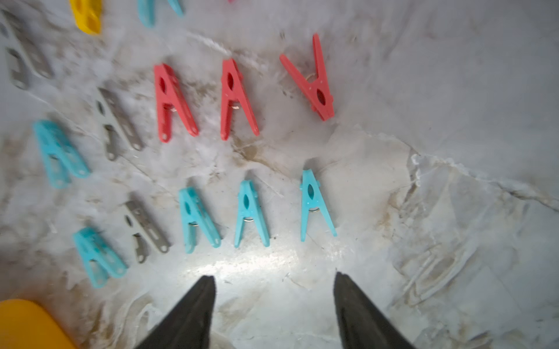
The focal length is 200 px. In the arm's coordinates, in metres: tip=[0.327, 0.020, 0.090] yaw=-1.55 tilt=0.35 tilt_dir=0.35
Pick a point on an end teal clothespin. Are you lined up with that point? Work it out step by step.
End teal clothespin: at (313, 205)
Going straight down, the gripper lands at: (287, 223)
Offset right in the image ≈ 0.021 m
Offset up in the image ≈ 0.020 m
Image right, in the arm's axes = (cos(yaw), sin(yaw)) = (cos(-1.55), sin(-1.55)) = (0.021, -1.000)
Image up, in the arm's axes = (-sin(yaw), cos(yaw)) = (1.000, 0.021)
Move = offset right × image right + offset up × image up = 0.021 × (0.021, -1.000) + 0.020 × (1.000, 0.021) = (0.020, -0.021) m
New position = tip + move = (0.327, 0.020) + (0.020, -0.021) = (0.347, -0.001) m
Length of the move = √(0.020² + (-0.021)²) = 0.029 m
Lined up (within 0.02 m)? 0.029 ≥ 0.02, so no
